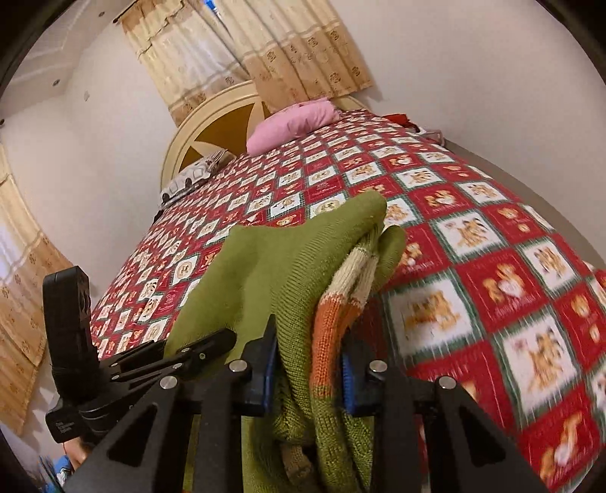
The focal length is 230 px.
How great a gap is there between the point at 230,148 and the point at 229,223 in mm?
1315

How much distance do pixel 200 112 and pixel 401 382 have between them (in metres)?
1.956

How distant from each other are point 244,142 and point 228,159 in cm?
17.9

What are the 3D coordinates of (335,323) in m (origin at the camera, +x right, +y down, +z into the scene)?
(0.013, 0.026, 0.095)

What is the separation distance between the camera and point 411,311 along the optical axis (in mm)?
211

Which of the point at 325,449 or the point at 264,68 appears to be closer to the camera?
the point at 325,449

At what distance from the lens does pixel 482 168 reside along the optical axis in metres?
1.182

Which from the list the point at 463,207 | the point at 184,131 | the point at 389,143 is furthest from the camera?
the point at 184,131

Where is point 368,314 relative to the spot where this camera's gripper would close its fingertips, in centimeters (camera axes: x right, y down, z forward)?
(6.5, 2.0, 10.3)

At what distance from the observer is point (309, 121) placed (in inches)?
42.21

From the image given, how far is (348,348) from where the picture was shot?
0.089 metres

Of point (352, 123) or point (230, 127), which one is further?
point (230, 127)

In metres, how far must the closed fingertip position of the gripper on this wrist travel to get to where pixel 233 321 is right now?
0.094

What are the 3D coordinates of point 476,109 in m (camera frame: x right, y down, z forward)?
(1.095, -0.961, 0.935)

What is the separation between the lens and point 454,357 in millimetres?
155

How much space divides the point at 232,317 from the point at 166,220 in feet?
4.315

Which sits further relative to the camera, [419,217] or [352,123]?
[352,123]

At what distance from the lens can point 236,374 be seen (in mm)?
73

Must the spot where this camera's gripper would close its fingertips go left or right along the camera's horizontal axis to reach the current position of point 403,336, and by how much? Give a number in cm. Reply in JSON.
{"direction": "right", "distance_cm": 9.1}

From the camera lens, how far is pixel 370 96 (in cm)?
139.4

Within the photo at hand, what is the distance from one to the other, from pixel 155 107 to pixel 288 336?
220.2 centimetres

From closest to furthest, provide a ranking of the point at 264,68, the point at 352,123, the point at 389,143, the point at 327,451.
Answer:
the point at 327,451 → the point at 389,143 → the point at 352,123 → the point at 264,68

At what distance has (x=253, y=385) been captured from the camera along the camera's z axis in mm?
72

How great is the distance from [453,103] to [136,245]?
305.9 centimetres

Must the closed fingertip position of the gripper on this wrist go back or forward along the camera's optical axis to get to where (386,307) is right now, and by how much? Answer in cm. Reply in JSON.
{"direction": "forward", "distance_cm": 9.9}

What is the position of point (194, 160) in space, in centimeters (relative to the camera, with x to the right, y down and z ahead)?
(-91.0, -82.3, 163.8)

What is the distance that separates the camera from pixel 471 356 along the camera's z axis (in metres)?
0.147
